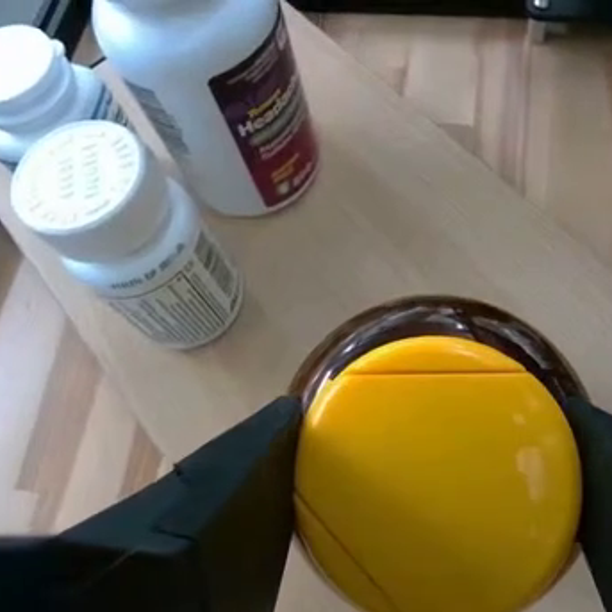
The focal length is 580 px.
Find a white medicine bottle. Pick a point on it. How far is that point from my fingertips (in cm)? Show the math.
Where the fingertips would meet: at (441, 426), depth: about 11.0 cm
White medicine bottle: at (100, 202), depth: about 17.5 cm
Ahead = object depth - fingertip depth = 17.5 - 11.0 = 6.5 cm
Right of the fingertips: about -9.7 cm
Down from the fingertips: about -5.6 cm
Distance = sqrt(ahead^2 + right^2 + down^2) = sqrt(6.5^2 + (-9.7)^2 + (-5.6)^2) = 12.9 cm
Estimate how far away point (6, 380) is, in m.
0.310
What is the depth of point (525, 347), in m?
0.103
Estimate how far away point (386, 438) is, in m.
0.089
